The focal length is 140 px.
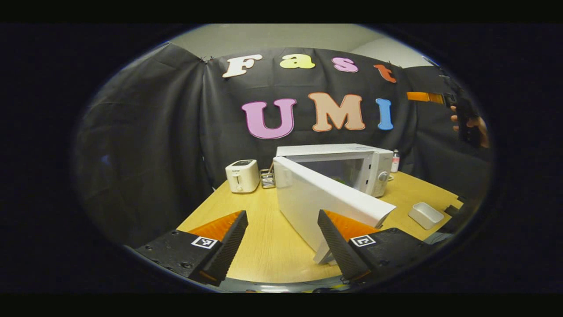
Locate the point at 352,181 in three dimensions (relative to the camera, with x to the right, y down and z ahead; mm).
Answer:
(292, 90, 521)

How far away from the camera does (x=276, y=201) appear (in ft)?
1.770

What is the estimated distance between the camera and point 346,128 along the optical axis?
30.30 inches

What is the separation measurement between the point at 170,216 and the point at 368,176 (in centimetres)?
95.8

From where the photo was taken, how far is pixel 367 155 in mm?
410

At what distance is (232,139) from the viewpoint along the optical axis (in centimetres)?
78.4

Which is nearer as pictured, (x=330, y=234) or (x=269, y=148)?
(x=330, y=234)

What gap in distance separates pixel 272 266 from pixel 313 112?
80.6 cm

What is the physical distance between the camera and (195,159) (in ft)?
2.452

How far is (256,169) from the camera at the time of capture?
0.722 metres

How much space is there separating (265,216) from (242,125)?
57.7 cm

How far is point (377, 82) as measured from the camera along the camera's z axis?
0.659 m

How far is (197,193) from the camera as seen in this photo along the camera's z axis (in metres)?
0.752

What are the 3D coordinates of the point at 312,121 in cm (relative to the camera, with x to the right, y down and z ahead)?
(17.7, -26.1, 76.3)

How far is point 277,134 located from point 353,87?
609mm

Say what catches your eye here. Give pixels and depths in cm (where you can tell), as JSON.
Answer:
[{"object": "small wire rack", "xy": [267, 178]}, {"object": "white toaster", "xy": [243, 176], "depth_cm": 60.3}, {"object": "round knob", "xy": [384, 177], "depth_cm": 40.0}, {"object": "wooden table", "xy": [263, 237], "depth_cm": 32.9}, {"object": "white rectangular dish", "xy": [425, 215]}, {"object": "small bottle", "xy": [395, 161], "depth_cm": 66.3}]

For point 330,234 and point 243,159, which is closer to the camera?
point 330,234

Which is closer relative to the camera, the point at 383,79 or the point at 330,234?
the point at 330,234
